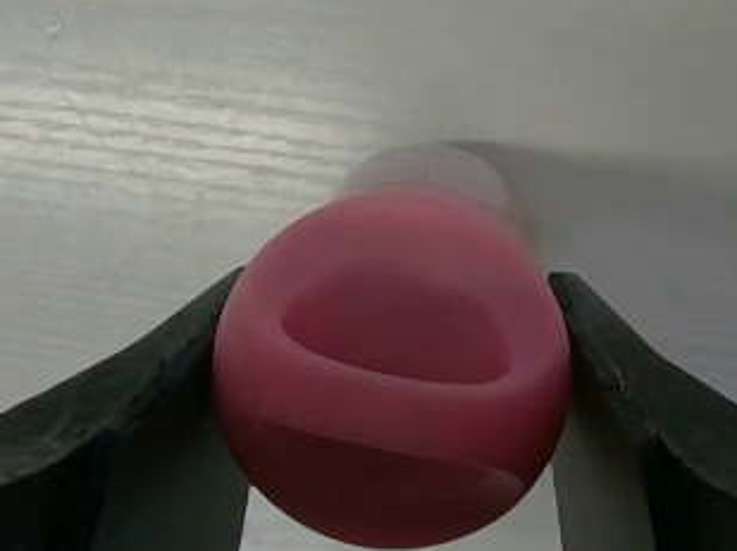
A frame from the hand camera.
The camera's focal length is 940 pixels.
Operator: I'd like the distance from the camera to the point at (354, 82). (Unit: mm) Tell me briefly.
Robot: That's 224 mm.
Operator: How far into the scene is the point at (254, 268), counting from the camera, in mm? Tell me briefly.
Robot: About 119 mm.
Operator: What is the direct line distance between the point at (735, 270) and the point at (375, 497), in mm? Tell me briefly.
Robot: Best guess: 141 mm.
